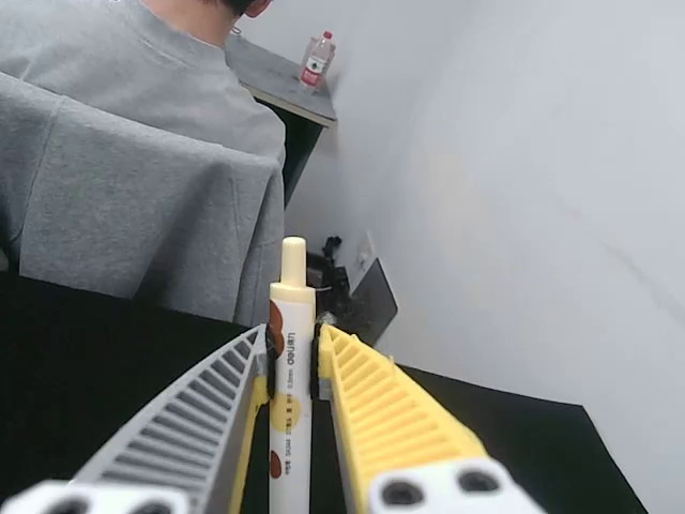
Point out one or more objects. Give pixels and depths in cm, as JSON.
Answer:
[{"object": "cream pen", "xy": [292, 363], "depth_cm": 13.6}]

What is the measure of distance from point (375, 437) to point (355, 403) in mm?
11

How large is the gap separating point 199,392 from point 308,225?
82.07 inches

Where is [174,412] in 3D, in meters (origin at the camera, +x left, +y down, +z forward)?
(0.030, 0.031, 0.094)

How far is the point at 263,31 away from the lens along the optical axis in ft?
6.215

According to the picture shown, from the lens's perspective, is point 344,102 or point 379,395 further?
point 344,102

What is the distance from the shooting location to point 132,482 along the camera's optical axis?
0.078 meters

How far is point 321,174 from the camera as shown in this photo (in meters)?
2.082

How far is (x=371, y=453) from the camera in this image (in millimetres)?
88

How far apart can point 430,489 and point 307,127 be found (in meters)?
1.903

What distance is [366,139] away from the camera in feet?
6.615

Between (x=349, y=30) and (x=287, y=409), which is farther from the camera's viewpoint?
(x=349, y=30)

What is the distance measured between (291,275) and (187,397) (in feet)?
0.156

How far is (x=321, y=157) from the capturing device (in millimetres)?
2057

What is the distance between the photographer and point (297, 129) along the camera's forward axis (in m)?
1.904

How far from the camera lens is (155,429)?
0.089 m

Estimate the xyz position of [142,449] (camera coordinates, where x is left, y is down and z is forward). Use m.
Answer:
(0.032, 0.034, 0.085)

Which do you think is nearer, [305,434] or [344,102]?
[305,434]
